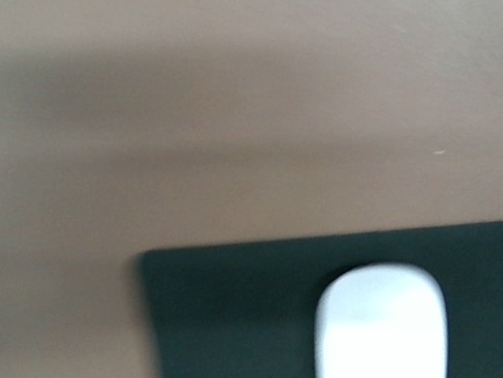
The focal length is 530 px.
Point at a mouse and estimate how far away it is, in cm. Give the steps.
Pixel: (381, 354)
Edge pixels: (316, 365), (446, 365)
Size in the image = 446 − 316 = 130 px
True size ≈ 6.7 cm
Depth = focal length × true size ÷ size in the image = 530 × 6.7 ÷ 130 = 27.3 cm
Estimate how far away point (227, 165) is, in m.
0.243
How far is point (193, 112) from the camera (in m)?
0.235
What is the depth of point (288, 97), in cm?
23.3
